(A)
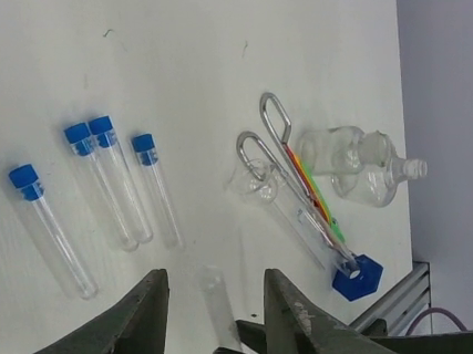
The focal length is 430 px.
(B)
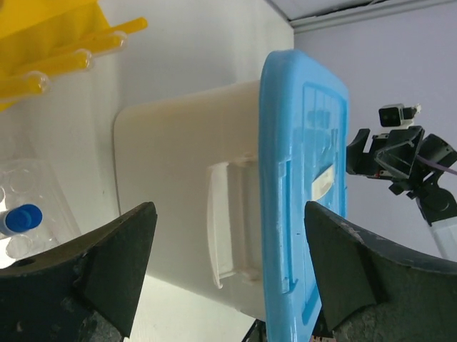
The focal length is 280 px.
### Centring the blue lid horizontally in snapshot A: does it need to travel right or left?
right

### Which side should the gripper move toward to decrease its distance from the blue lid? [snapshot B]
right

